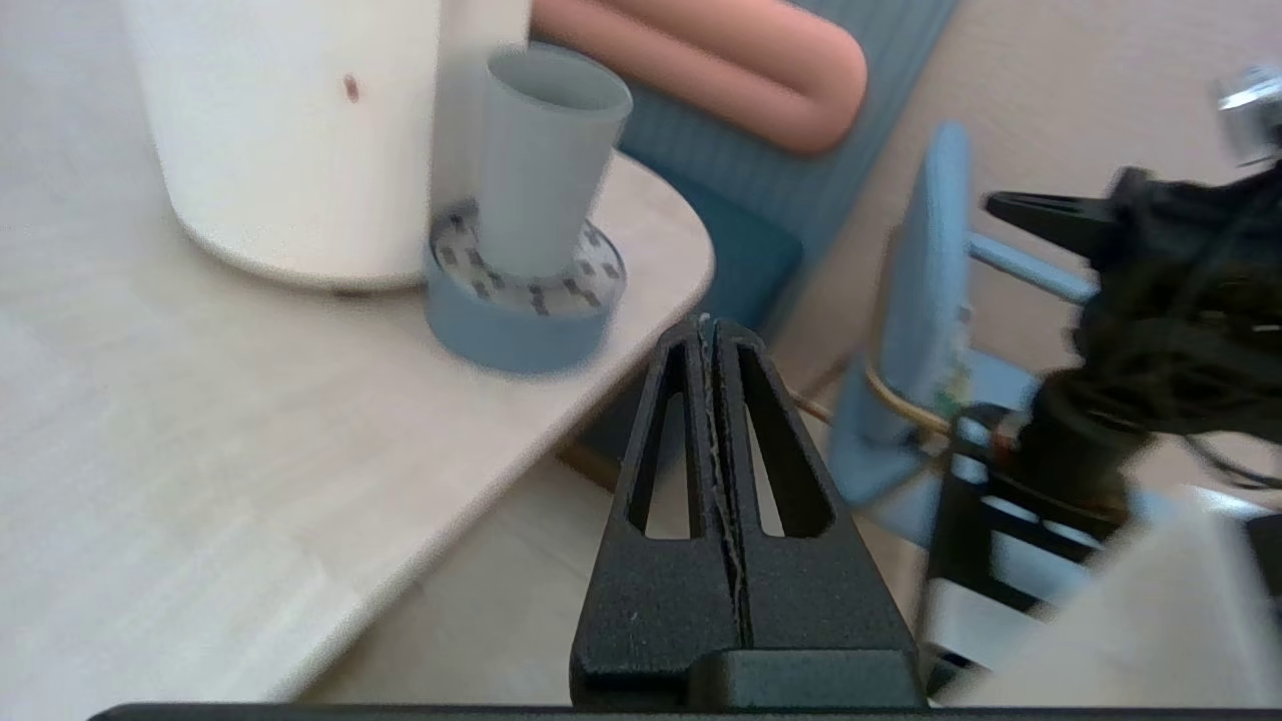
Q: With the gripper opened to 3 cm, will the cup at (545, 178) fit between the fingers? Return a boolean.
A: False
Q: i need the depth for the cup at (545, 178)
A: It's 33.8 cm away.
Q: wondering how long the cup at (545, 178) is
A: 12.6 cm end to end.
